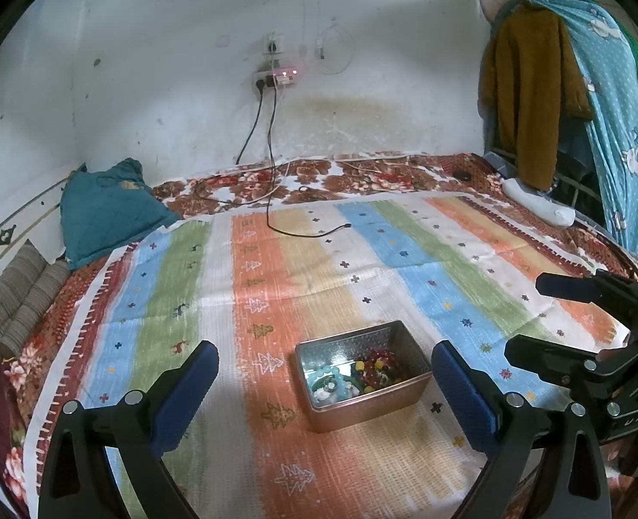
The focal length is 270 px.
depth at the spot at column 306, row 363: 31.4 cm
the spot at column 505, row 295 camera distance: 44.1 cm
shallower of the spot at column 315, row 494 and the spot at column 211, row 194: the spot at column 315, row 494
distance camera to the spot at column 179, row 225: 72.4 cm
